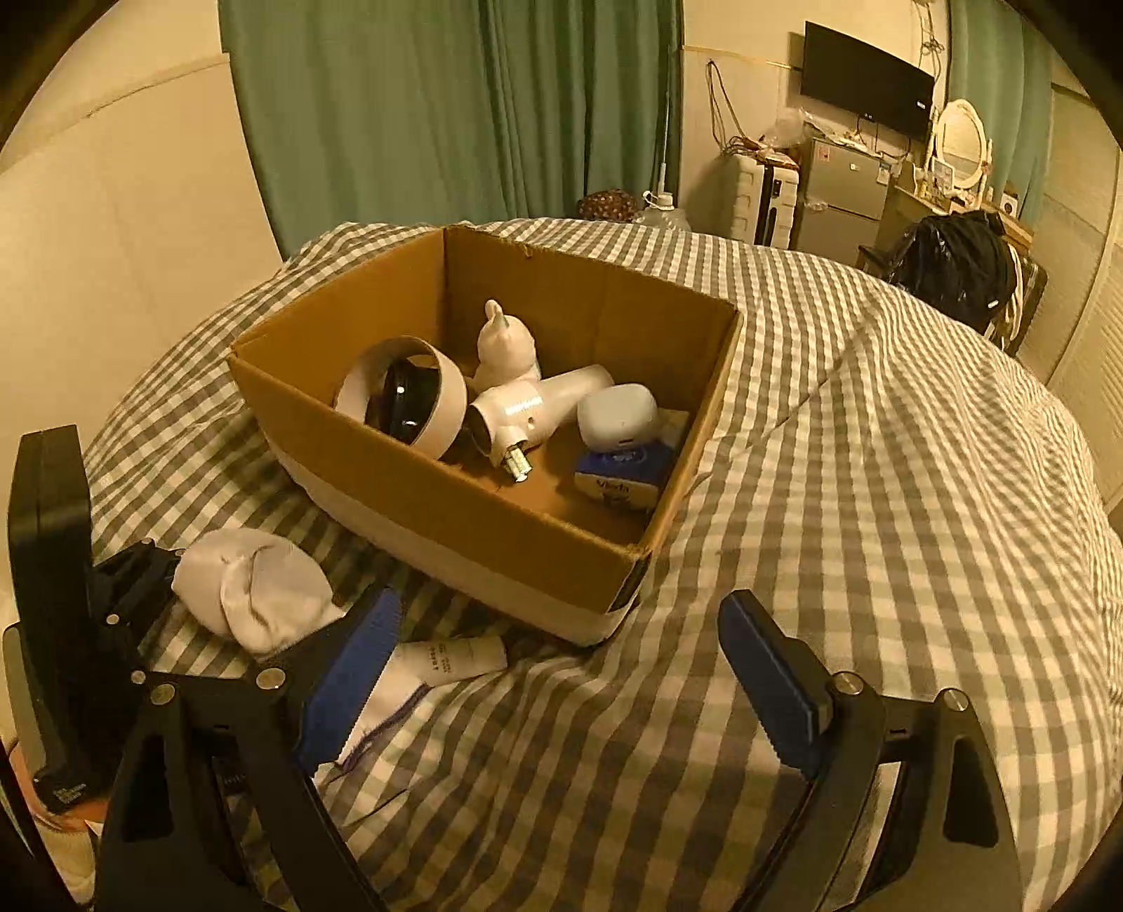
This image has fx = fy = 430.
**Question:** If you stood beside the camera facing the same way as the lens, which side is the small fridge at 844,185 on, right or left?
**Answer:** right

**Question:** Moving the small fridge at 844,185 the greatest distance sideways to touch a side border, which border, right or left, would it touch?
**Answer:** left

